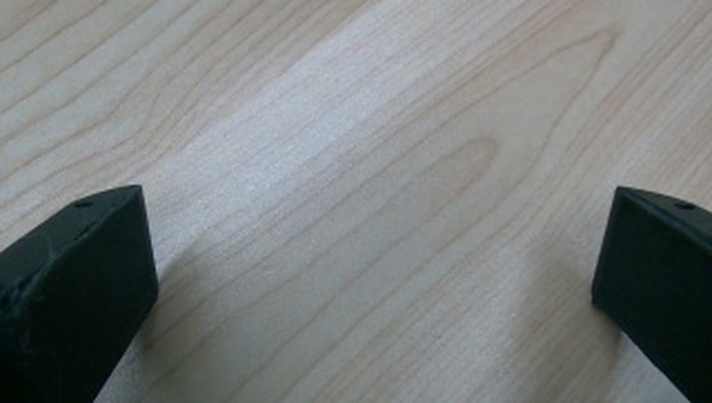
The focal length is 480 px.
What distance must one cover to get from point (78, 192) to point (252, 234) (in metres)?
0.04

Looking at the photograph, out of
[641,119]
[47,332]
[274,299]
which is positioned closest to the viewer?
[47,332]

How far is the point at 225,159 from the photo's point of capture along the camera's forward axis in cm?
11.1

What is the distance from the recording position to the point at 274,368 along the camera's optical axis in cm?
9.4

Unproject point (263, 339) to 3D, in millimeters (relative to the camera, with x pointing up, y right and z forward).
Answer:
(-28, -19, 96)

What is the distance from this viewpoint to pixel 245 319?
9.7cm

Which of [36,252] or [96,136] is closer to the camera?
[36,252]

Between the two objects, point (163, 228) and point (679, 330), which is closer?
point (679, 330)

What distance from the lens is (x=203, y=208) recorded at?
4.19 inches

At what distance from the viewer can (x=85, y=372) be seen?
65 mm

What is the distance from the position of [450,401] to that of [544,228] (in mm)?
43

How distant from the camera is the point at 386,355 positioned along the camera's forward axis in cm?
9.6

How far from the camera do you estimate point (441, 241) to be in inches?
4.16

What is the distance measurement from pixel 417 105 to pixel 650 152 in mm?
57

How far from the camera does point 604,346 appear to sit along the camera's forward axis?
0.322 feet

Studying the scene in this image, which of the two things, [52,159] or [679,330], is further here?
[52,159]

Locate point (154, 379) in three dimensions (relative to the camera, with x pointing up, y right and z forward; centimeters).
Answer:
(-3.5, -4.0, 9.2)

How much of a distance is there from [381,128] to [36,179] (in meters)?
0.08

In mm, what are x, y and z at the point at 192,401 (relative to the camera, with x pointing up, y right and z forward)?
(-39, -32, 91)

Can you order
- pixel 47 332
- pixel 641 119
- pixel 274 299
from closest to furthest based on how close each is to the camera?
1. pixel 47 332
2. pixel 274 299
3. pixel 641 119

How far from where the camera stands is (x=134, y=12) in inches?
5.01

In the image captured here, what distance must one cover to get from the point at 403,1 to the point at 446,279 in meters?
0.08

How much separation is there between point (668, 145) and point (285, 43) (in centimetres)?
9.7
